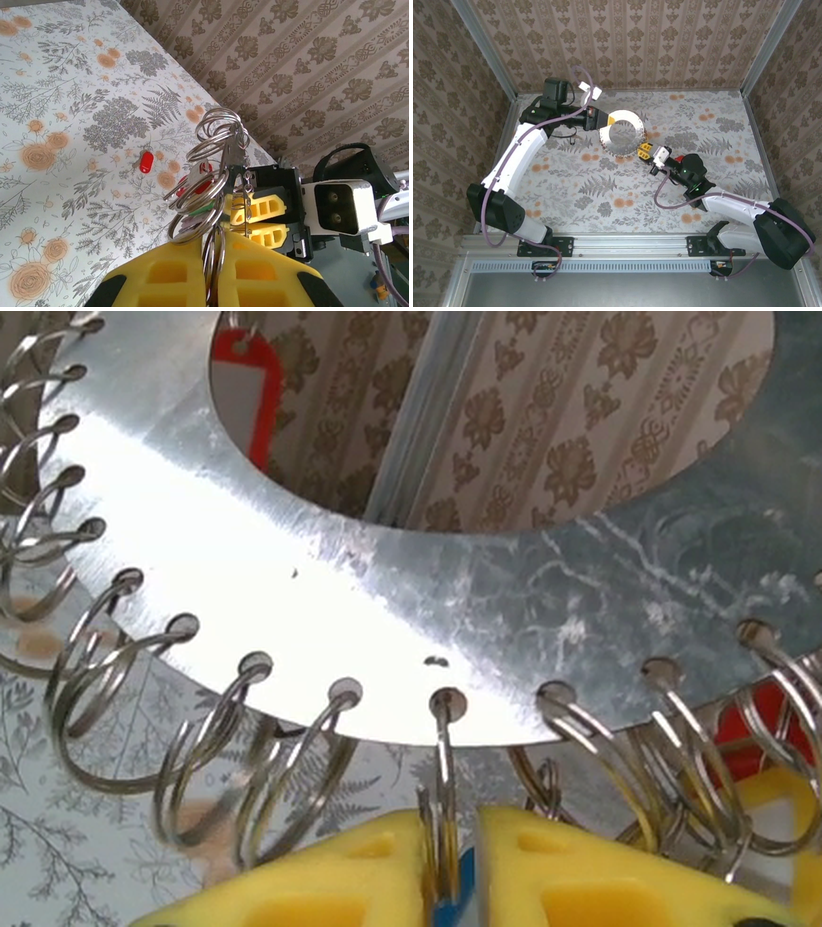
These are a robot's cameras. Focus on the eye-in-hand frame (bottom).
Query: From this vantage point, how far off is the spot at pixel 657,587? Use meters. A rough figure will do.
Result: Maybe 0.08 meters.
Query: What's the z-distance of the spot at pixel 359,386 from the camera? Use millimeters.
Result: The camera is 819 millimeters from the spot at pixel 359,386.
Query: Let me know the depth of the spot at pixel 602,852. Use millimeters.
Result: Somewhere near 76 millimeters.
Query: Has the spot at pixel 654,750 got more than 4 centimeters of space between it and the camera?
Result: Yes.
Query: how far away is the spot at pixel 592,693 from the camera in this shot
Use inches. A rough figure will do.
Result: Maybe 3 inches.
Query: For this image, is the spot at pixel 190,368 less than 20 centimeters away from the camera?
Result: Yes.
